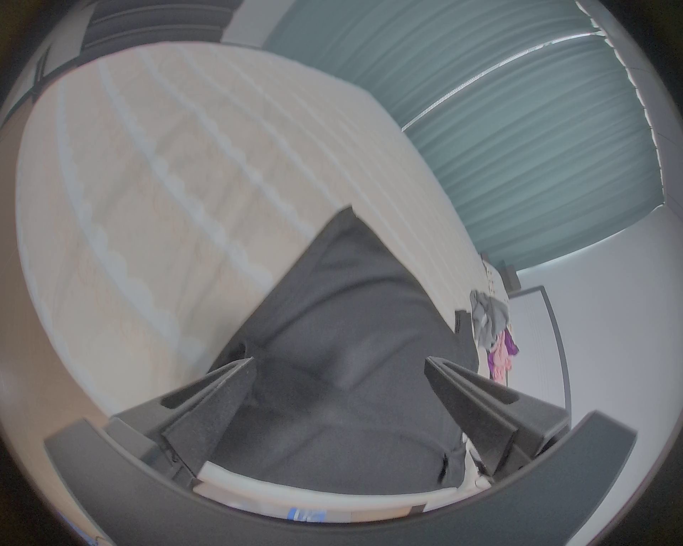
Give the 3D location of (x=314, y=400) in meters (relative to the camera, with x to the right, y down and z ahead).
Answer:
(-0.023, 0.108, 0.137)

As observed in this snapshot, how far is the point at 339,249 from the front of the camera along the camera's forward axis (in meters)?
0.213

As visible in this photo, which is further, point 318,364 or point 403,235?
point 403,235

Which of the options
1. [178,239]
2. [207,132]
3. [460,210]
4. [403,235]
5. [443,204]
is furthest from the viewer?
[460,210]

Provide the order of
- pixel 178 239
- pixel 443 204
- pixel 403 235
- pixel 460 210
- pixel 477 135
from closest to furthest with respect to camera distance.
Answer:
pixel 178 239 → pixel 403 235 → pixel 443 204 → pixel 477 135 → pixel 460 210

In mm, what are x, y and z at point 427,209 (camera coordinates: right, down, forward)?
(278, -206, 553)

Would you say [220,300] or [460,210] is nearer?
[220,300]

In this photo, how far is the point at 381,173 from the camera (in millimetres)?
401

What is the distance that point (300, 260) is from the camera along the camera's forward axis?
0.178 meters

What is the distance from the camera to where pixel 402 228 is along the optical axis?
0.368 meters

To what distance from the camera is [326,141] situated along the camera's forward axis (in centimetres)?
29.3

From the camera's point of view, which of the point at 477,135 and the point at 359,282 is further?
the point at 477,135

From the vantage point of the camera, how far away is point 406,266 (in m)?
0.323

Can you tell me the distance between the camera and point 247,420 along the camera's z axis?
10.1 cm

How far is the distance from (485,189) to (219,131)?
175.5 centimetres

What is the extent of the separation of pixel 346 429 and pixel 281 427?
0.069 meters

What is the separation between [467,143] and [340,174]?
1473 mm

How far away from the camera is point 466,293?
1.936 feet

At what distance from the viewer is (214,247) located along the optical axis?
5.14 inches

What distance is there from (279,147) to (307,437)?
0.324 metres

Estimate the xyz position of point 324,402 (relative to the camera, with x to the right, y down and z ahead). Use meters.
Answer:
(-0.015, 0.115, 0.143)

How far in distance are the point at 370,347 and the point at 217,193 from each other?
224 mm

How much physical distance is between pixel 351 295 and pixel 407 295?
0.124 metres
